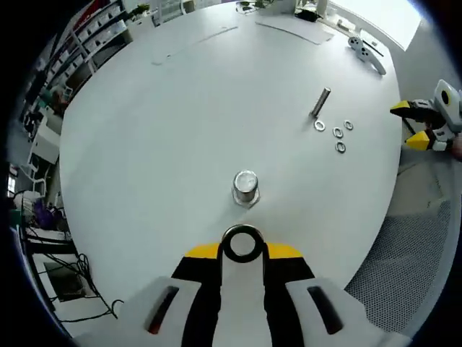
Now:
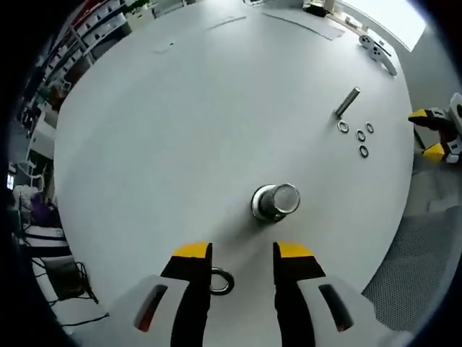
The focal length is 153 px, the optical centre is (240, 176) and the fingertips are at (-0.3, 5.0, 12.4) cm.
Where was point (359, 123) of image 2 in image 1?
[337, 121]
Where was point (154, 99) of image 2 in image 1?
[154, 106]
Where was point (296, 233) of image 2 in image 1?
[283, 234]
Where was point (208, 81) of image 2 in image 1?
[200, 90]
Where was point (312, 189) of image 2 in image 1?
[291, 187]
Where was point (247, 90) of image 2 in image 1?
[233, 98]
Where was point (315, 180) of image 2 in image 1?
[291, 176]
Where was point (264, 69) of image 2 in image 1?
[250, 77]
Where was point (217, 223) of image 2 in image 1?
[210, 223]
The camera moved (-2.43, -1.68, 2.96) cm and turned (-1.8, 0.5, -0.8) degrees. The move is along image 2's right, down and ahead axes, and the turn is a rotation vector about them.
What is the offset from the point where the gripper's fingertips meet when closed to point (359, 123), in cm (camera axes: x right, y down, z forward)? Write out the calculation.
Same point in image 1: (337, 121)
Lens distortion: too large to triangulate
Depth ≈ 17.5 cm
Right of the camera ≈ 18.6 cm
Down from the camera ≈ -8.3 cm
From the fingertips = (right, down, depth) − fingertips = (18.6, -8.3, 17.5) − (-0.3, 5.0, 12.4) = (18.9, -13.3, 5.1) cm
If I closed now, would that point be between the fingertips? no
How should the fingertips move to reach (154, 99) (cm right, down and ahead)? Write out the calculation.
Same point in image 1: (154, 106)
Lens distortion: too large to triangulate
Depth ≈ 19.2 cm
Right of the camera ≈ -13.5 cm
Down from the camera ≈ -12.1 cm
From the fingertips = (right, down, depth) − fingertips = (-13.5, -12.1, 19.2) − (-0.3, 5.0, 12.4) = (-13.2, -17.1, 6.8) cm
If I closed now, would that point be between the fingertips? no
